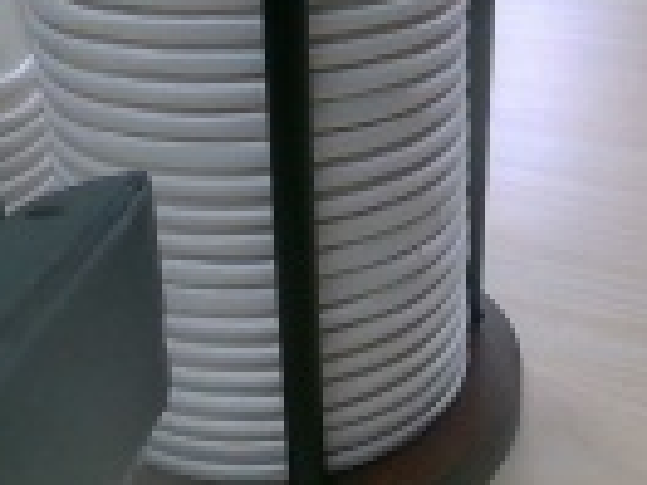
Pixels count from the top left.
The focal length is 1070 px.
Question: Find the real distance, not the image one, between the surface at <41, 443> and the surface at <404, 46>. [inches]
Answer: As the crow flies, the surface at <41, 443> to the surface at <404, 46> is 4.1 inches.

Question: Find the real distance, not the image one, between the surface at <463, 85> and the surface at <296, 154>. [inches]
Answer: As the crow flies, the surface at <463, 85> to the surface at <296, 154> is 1.8 inches.

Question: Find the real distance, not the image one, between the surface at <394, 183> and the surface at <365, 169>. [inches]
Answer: As the crow flies, the surface at <394, 183> to the surface at <365, 169> is 0.3 inches.

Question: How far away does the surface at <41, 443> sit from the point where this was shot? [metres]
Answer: The surface at <41, 443> sits 0.080 metres from the camera.

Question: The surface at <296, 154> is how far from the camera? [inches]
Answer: From where the picture was taken, the surface at <296, 154> is about 6.3 inches away.

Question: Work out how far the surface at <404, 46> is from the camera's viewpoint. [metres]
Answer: The distance from the camera to the surface at <404, 46> is 0.169 metres.

